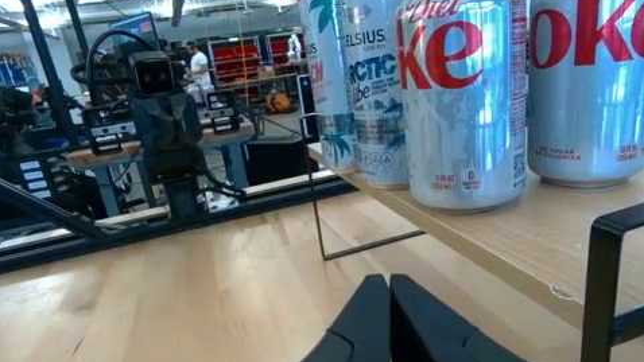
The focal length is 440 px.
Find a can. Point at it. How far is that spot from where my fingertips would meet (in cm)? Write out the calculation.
Where the fingertips would meet: pixel (384, 296), depth ≈ 10.9 cm
Can: pixel (461, 16), depth ≈ 20.4 cm
Forward = object depth - fingertip depth = 20.4 - 10.9 = 9.5 cm
Right of the fingertips ≈ 4.6 cm
Down from the fingertips ≈ -11.5 cm
Distance = √(forward² + right² + down²) = √(9.5² + 4.6² + (-11.5)²) = 15.6 cm
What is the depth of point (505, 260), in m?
0.188
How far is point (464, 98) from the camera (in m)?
0.217
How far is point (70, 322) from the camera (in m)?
0.487
